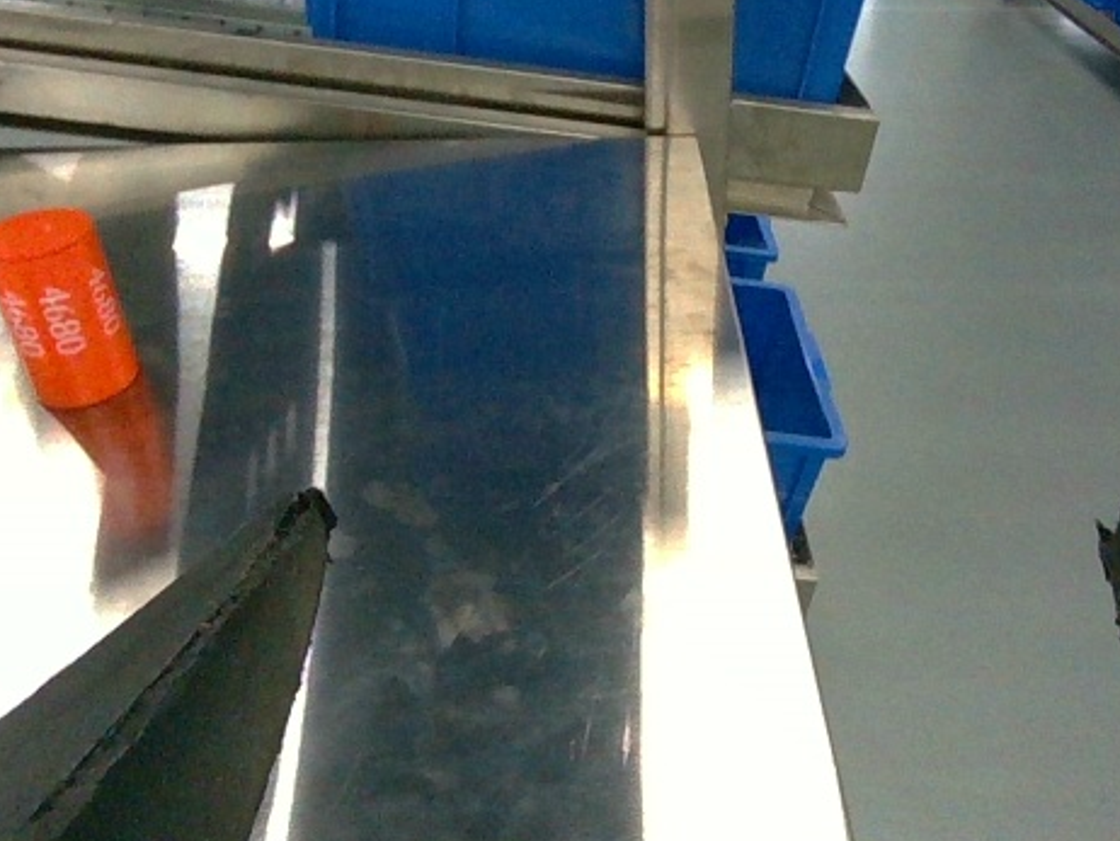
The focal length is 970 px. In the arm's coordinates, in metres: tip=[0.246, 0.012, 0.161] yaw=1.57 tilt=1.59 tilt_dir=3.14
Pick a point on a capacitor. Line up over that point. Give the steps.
Capacitor: at (59, 311)
Where the gripper would land: below the image
Error right in the image ≈ -0.266 m
Error up in the image ≈ 0.295 m
Image right, in the arm's axes = (cos(yaw), sin(yaw)) = (cos(1.57), sin(1.57)) = (0.001, 1.000)
Image up, in the arm's axes = (-sin(yaw), cos(yaw)) = (-1.000, 0.001)
Move = error right × image right + error up × image up = -0.266 × (0.001, 1.000) + 0.295 × (-1.000, 0.001) = (-0.295, -0.266) m
New position = tip + move = (0.246, 0.012) + (-0.295, -0.266) = (-0.049, -0.254) m
Distance to move = √((-0.295)² + (-0.266)²) = 0.397 m
Lined up already (within 0.02 m)? 0.397 ≥ 0.02, so no
